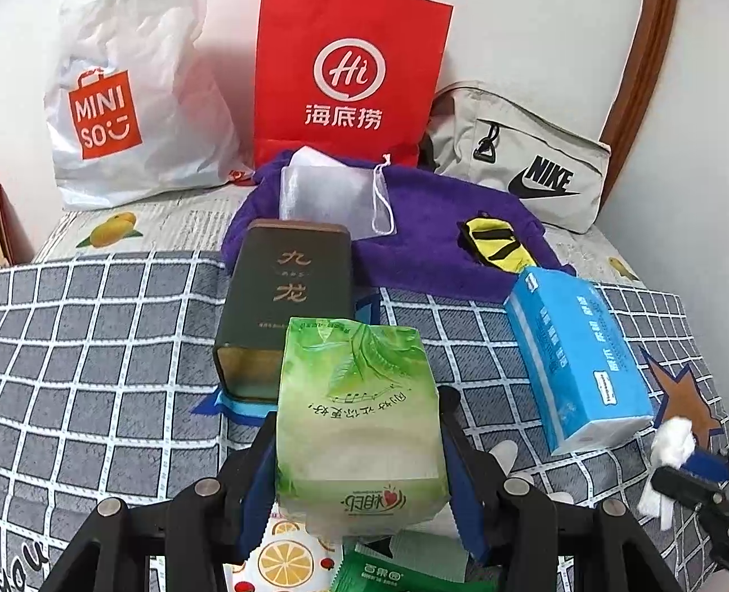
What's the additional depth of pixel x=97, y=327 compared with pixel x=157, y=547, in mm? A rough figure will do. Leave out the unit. 161
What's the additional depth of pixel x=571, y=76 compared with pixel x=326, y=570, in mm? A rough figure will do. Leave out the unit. 360
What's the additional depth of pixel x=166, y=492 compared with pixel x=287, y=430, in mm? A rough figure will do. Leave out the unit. 52
